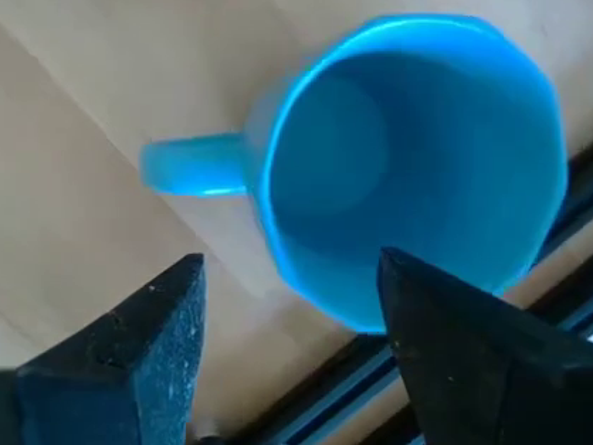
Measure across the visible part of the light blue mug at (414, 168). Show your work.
Actual span ~ 8.9 cm
Edges: (268, 250), (555, 90)
Apparent span = sqrt((555 - 268)**2 + (250 - 90)**2) = 329 px
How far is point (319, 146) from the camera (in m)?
0.210
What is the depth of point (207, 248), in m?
0.222
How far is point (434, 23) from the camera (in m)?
0.117
